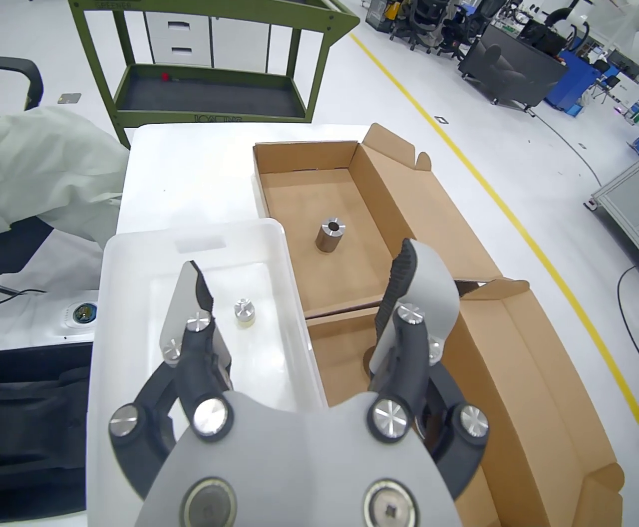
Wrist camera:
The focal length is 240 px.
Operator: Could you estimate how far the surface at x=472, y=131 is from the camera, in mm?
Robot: 2182 mm
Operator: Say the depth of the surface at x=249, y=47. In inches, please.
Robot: 60.6 in
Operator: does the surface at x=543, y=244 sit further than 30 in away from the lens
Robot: Yes
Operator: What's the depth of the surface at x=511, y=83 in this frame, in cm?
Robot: 259.6 cm
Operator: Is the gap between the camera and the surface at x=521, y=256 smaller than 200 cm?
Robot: Yes
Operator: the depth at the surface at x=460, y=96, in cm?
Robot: 266.3 cm
